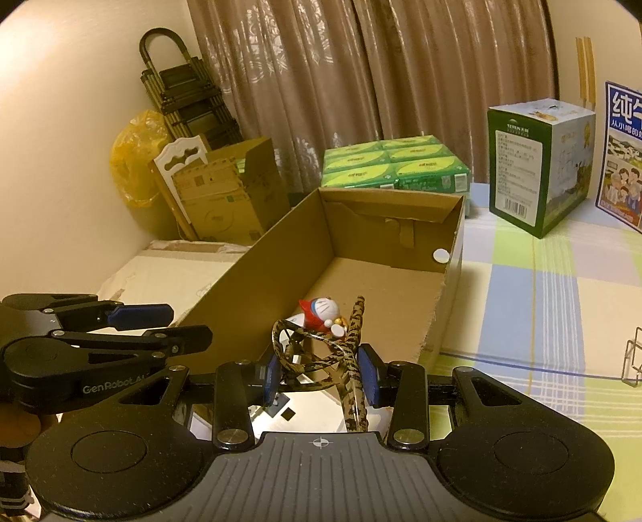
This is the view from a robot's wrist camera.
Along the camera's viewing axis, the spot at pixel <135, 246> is 55.0 in out.
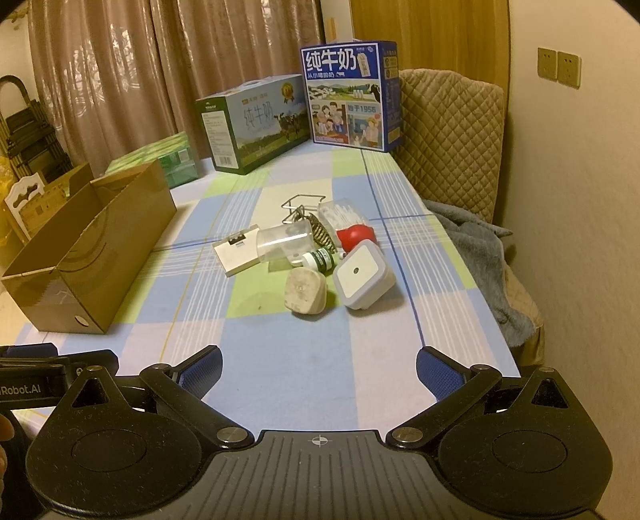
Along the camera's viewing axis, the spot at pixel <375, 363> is 11.3 in out.
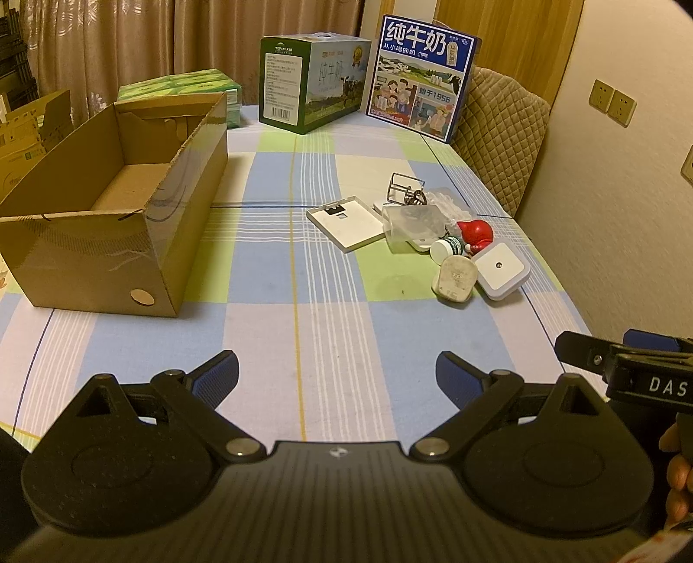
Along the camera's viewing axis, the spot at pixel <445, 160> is 25.2 in out.
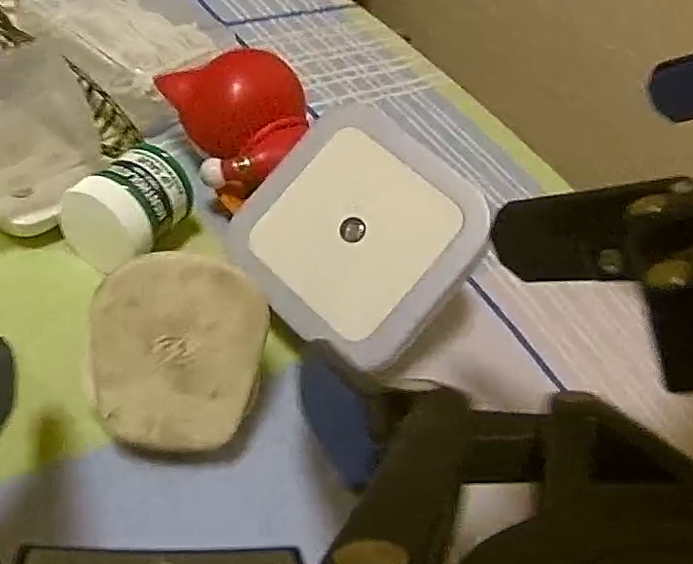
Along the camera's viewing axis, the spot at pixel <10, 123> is 8.0 in out.
